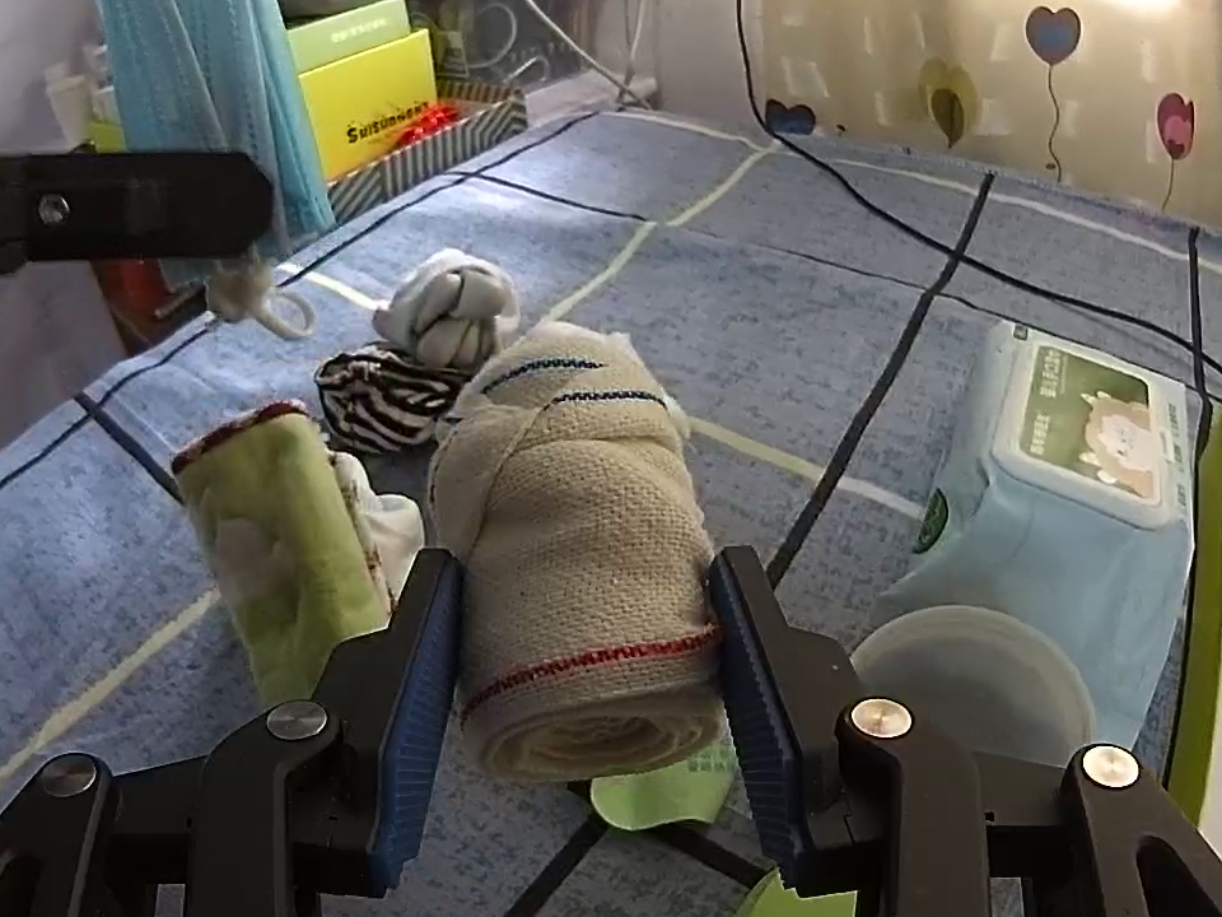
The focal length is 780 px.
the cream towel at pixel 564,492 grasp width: 3.7 cm
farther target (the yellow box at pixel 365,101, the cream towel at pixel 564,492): the yellow box
